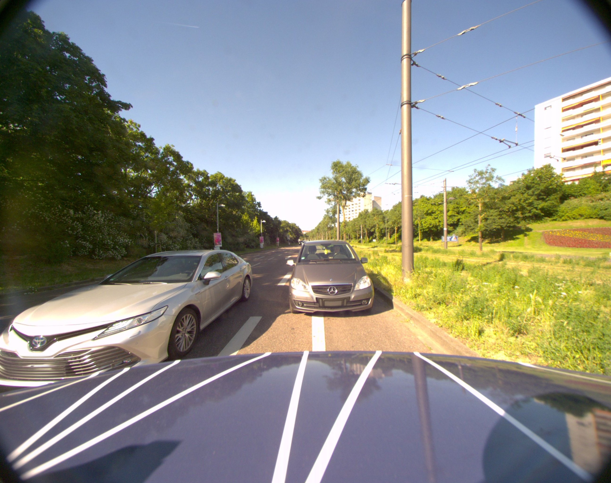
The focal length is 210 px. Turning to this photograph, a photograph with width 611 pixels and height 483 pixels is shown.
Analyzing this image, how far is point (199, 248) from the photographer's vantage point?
25796 millimetres

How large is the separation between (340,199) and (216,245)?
609 inches

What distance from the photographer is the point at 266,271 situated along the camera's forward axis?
1245cm

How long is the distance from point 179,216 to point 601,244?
49664mm

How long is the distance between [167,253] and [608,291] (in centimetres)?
2511

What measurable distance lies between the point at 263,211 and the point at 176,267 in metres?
58.5

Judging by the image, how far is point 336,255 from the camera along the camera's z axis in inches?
236

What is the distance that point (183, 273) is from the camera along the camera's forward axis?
5.53 m

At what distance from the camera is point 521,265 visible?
484 inches

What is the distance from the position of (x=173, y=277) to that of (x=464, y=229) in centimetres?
4577

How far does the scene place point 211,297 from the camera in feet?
12.6

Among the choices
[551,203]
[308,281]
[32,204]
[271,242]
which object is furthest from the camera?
[271,242]

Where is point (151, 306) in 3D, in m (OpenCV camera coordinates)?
(-2.04, 0.81, 2.83)

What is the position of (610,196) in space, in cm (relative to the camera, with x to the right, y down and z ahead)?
(4552, -715, 3218)

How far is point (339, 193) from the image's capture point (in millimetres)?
21005

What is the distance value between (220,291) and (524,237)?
46.4 metres

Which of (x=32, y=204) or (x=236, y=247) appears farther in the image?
(x=236, y=247)

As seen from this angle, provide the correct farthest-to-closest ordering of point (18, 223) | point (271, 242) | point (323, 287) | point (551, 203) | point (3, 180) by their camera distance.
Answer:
point (271, 242)
point (551, 203)
point (18, 223)
point (3, 180)
point (323, 287)

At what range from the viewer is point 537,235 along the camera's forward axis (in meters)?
32.9

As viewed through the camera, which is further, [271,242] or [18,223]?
[271,242]

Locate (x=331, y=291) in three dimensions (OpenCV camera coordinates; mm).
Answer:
(466, 914, 4089)

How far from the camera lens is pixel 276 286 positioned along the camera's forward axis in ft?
26.7

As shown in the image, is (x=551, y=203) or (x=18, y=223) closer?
(x=18, y=223)
